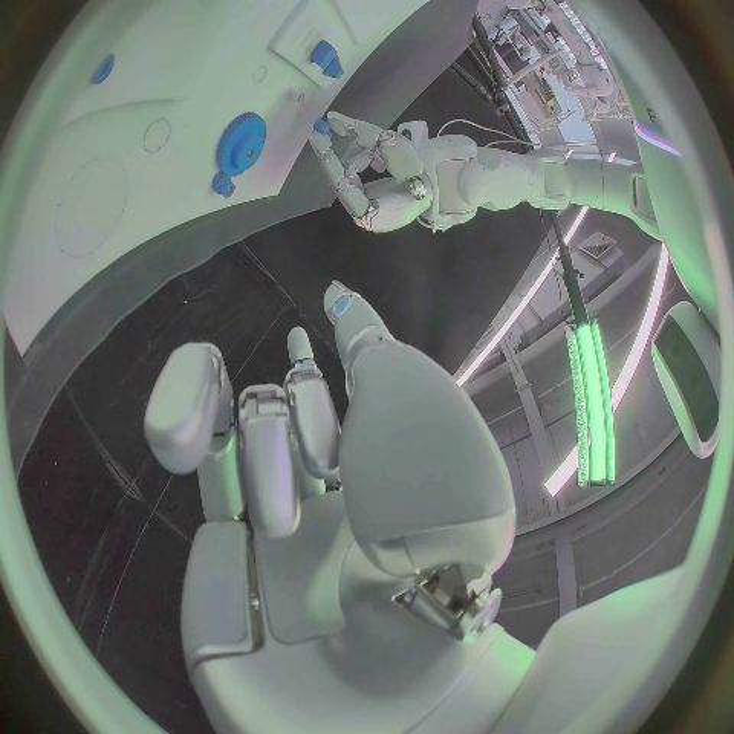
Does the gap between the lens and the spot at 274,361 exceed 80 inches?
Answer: No.
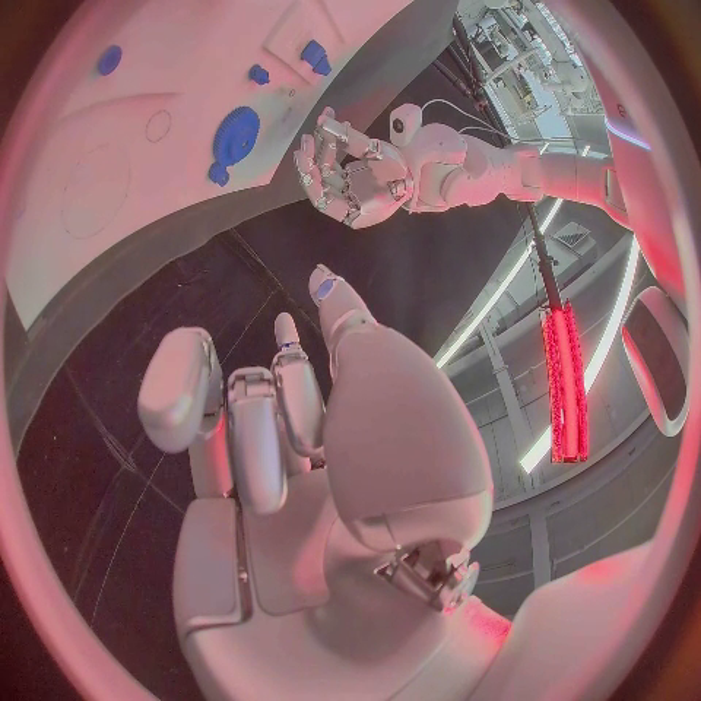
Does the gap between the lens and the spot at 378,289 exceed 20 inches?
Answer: Yes.
